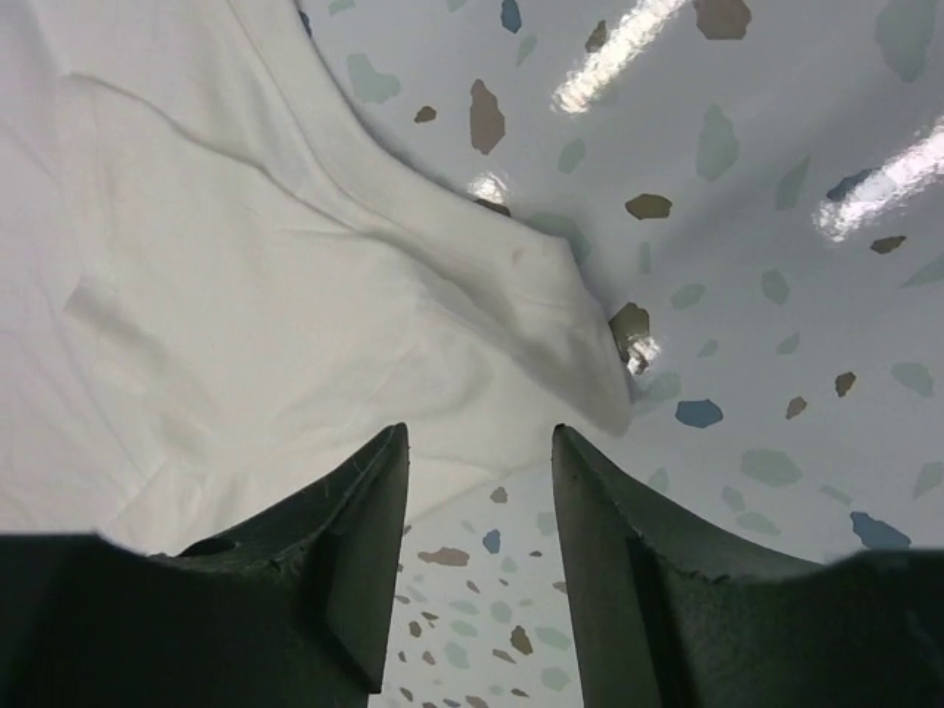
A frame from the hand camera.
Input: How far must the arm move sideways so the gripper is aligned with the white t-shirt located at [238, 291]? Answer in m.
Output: It comes to 0.113 metres left.
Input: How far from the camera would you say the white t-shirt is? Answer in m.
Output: The white t-shirt sits about 0.269 metres away.
